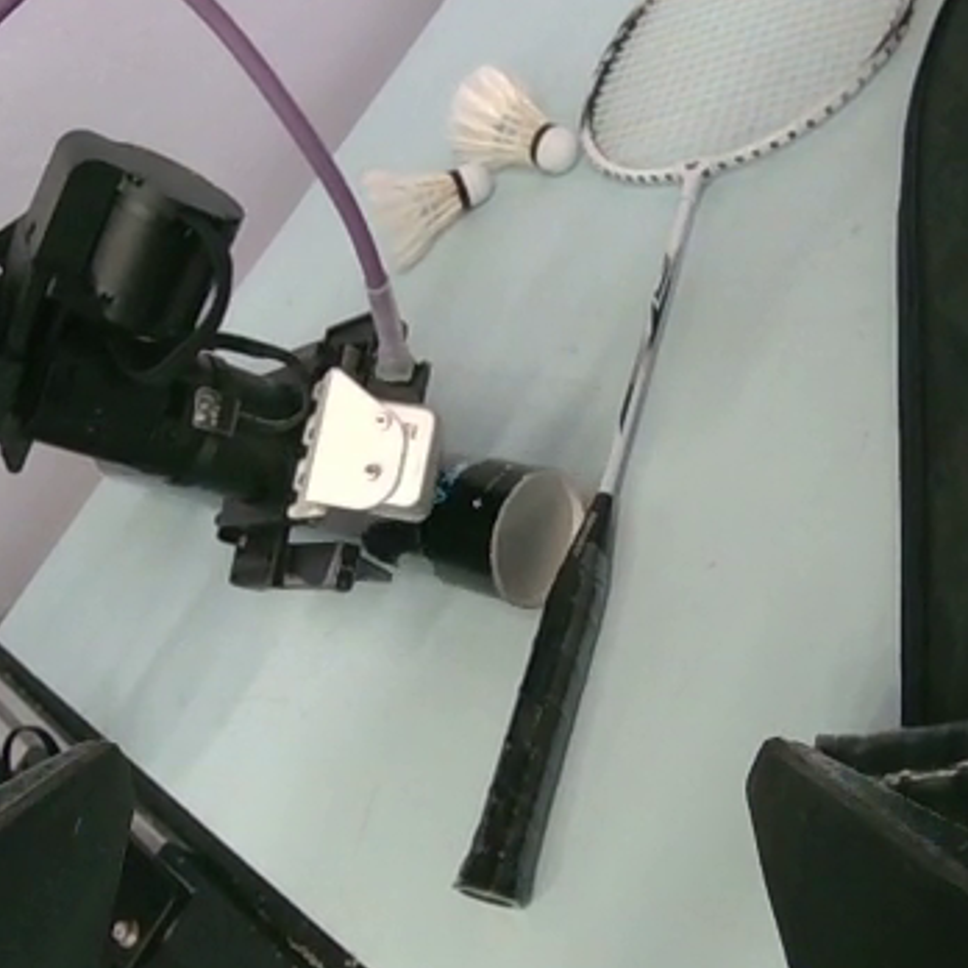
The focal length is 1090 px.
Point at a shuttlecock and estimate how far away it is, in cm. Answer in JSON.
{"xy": [499, 123], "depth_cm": 68.4}
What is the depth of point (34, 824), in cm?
11.6
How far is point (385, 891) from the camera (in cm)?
50.9
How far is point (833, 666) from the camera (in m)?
0.435
